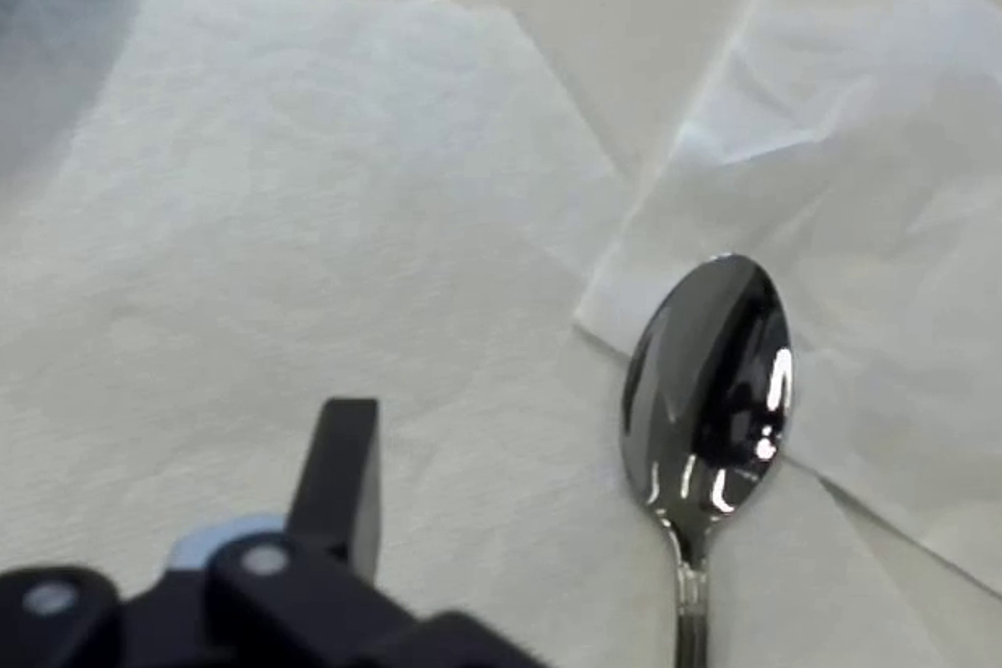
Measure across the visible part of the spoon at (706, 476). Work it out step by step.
Actual size ≈ 2.8 cm
Edges: (623, 456), (754, 489)
Apparent size = √((754 - 623)² + (489 - 456)²) = 135 px
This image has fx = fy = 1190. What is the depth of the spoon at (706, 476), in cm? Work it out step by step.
Depth = focal length × actual size / apparent size = 1190 × 2.8 / 135 = 24.7 cm
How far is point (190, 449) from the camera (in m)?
0.227
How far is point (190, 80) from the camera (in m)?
0.238
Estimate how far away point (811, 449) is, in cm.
25.3
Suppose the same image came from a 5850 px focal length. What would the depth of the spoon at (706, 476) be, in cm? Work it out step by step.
Depth = focal length × actual size / apparent size = 5850 × 2.8 / 135 = 121.3 cm
